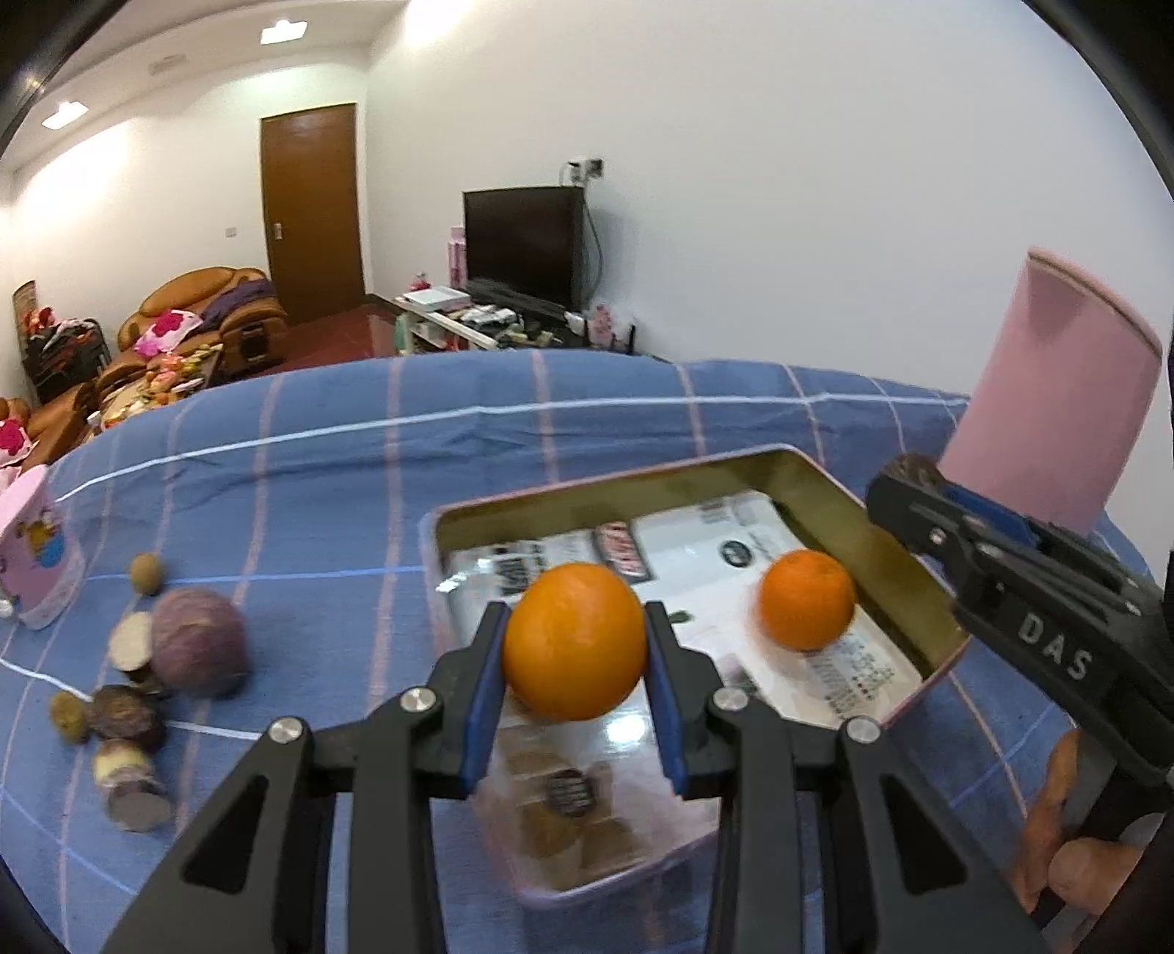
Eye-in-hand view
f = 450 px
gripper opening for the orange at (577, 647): 1.3 inches
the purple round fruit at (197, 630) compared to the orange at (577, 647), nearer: the orange
